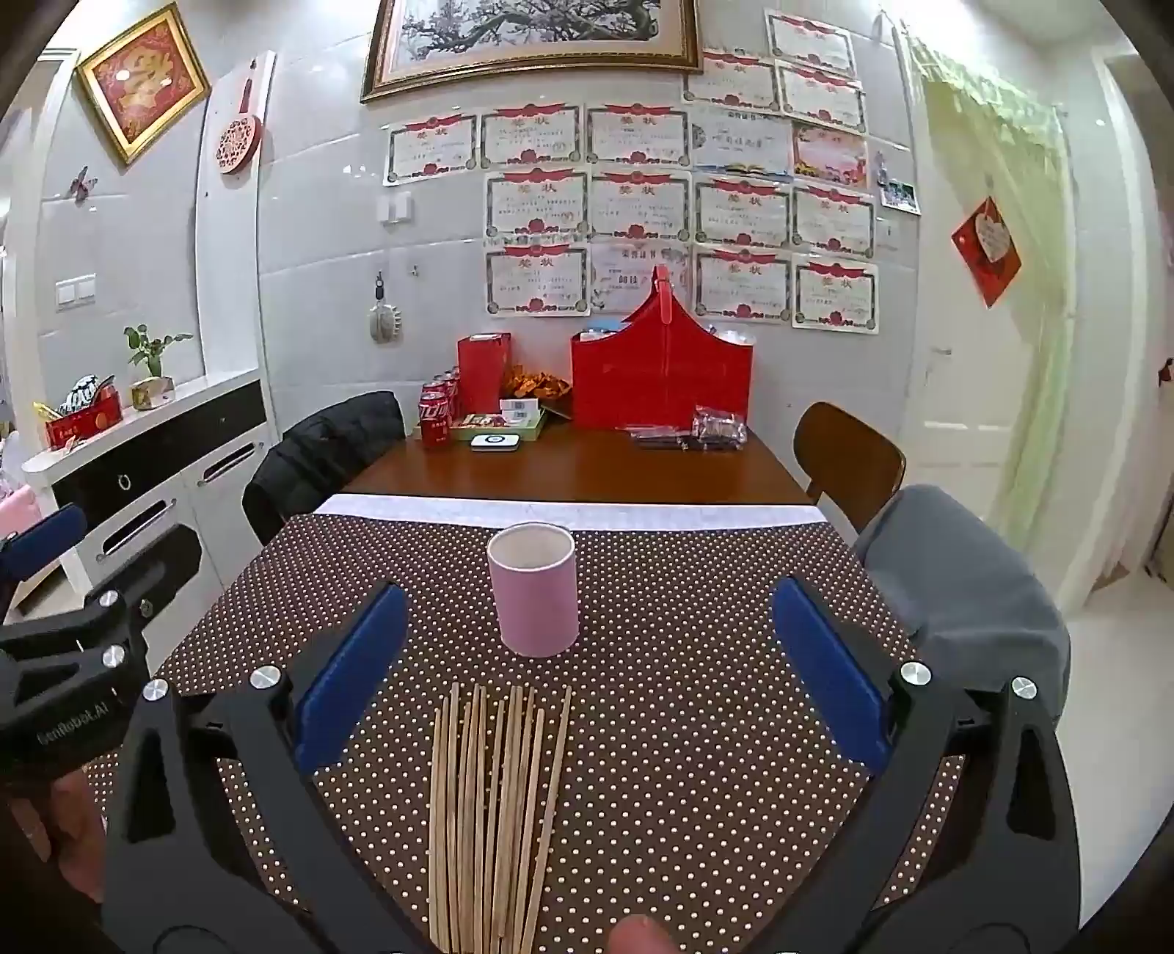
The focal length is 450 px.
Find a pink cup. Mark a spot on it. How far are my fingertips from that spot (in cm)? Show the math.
Where the fingertips would meet: pixel (593, 577), depth ≈ 12.9 cm
Pink cup: pixel (544, 601), depth ≈ 38.3 cm
Forward = object depth − fingertip depth = 38.3 − 12.9 = 25.4 cm
Right of the fingertips ≈ -4.1 cm
Down from the fingertips ≈ 9.5 cm
Straight-line distance = √(forward² + right² + down²) = √(25.4² + (-4.1)² + 9.5²) = 27.4 cm
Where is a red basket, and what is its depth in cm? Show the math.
Location: (646, 376)
Edges: (571, 348), (747, 346)
Size in the image = √((747 − 571)² + (348 − 346)²) = 176 px
Real size ≈ 39.2 cm
Depth = focal length × real size ÷ size in the image = 450 × 39.2 ÷ 176 = 100.2 cm
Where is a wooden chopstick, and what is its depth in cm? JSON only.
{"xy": [552, 793], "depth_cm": 26.4}
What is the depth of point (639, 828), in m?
0.237
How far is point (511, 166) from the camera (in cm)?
100.1
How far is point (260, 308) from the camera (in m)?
1.161
